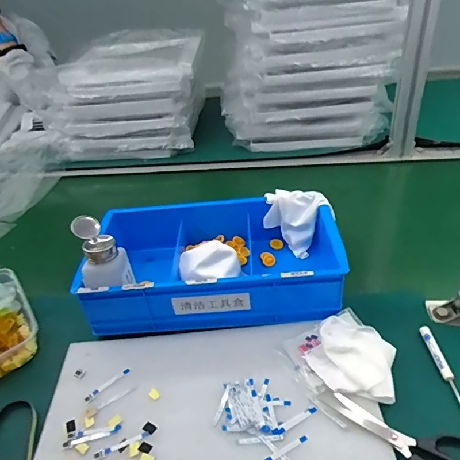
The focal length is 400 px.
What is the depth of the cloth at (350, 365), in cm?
47.9
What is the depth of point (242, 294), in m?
0.559
